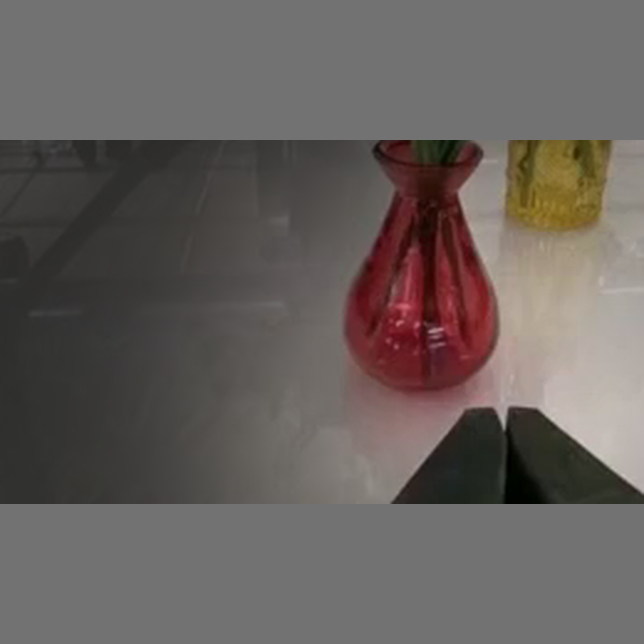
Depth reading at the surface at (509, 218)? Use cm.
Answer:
50.5
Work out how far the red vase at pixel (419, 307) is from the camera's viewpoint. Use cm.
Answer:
32.8
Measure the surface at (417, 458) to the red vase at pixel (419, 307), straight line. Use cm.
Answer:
6.3
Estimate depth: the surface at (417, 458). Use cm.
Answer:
30.5
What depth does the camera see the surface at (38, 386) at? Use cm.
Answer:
35.4
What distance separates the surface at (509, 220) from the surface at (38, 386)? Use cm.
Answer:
29.4
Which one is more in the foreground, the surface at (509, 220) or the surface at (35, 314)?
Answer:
surface at (35, 314)
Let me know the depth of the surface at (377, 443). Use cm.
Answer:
31.3
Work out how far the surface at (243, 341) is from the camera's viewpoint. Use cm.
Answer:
38.1
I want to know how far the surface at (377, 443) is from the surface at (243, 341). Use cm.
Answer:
9.7
